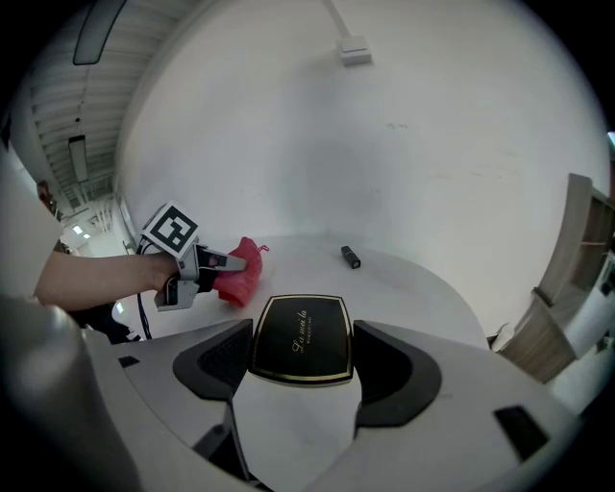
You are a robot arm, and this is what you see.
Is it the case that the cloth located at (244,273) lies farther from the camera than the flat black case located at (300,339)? Yep.
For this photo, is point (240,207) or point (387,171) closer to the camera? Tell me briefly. Point (387,171).
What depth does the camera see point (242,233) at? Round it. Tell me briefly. Approximately 68 cm.
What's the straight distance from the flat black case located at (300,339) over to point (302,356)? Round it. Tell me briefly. Just about 1 cm.
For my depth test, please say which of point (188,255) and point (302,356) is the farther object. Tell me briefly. Point (188,255), it's more distant.
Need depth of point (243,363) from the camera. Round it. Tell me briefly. Roughly 8 cm from the viewpoint.
